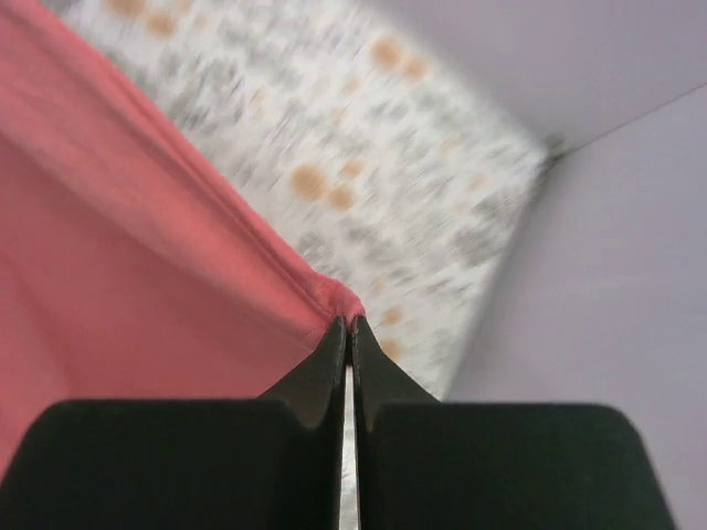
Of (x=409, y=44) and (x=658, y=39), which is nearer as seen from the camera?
(x=658, y=39)

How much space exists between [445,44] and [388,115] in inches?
5.46

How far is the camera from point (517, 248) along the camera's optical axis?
55.4 centimetres

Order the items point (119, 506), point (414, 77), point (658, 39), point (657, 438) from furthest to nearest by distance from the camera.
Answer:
1. point (414, 77)
2. point (658, 39)
3. point (657, 438)
4. point (119, 506)

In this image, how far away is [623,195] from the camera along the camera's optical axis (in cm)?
46.2

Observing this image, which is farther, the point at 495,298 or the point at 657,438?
the point at 495,298

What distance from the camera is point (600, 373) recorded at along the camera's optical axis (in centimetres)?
36.1

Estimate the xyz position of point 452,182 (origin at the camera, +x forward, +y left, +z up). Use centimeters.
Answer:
(53.7, -12.2, 10.8)

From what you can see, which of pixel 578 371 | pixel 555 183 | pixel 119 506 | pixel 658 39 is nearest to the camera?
pixel 119 506

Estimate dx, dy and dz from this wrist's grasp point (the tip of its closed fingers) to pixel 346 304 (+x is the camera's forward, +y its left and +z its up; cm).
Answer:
(0.2, 0.1, 0.7)

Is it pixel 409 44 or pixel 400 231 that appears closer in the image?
pixel 400 231

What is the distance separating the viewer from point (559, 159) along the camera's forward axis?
0.618 m

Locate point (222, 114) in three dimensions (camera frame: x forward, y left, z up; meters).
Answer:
(0.457, 0.139, 0.165)

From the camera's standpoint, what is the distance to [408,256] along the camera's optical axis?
503mm

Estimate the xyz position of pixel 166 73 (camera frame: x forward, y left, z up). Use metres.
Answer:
(0.444, 0.194, 0.203)

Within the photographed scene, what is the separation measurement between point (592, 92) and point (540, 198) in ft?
0.455

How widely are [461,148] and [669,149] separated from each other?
22.0cm

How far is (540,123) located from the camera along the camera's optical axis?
598mm

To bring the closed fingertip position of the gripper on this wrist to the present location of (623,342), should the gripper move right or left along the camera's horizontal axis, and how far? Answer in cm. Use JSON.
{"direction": "right", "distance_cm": 22.6}

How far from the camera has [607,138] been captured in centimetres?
55.1

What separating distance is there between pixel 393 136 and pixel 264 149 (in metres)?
0.157

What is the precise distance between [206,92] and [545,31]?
38.1cm

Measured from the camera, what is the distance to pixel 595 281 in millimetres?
427

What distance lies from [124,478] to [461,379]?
1.646ft

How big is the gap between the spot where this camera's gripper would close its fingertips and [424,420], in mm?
117

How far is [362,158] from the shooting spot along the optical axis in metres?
0.503

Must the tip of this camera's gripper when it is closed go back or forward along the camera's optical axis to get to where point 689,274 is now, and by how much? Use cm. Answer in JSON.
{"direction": "forward", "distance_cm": 19.2}
